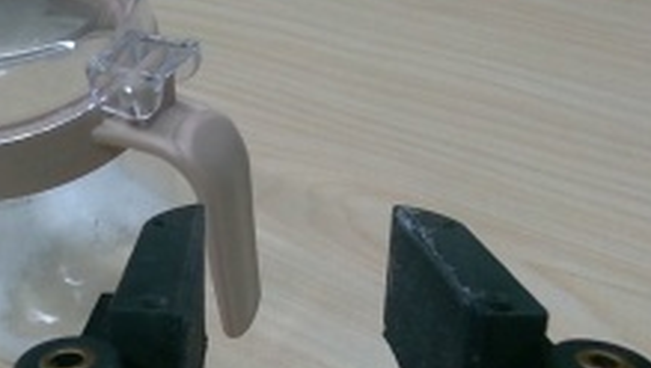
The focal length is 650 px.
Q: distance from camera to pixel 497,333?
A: 74 millimetres
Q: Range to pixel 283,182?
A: 256 millimetres
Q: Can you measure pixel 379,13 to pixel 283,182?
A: 140 millimetres
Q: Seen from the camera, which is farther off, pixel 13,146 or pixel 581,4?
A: pixel 581,4
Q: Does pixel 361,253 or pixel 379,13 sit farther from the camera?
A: pixel 379,13
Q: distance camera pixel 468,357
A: 75 millimetres
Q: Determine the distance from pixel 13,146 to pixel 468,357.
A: 102 millimetres
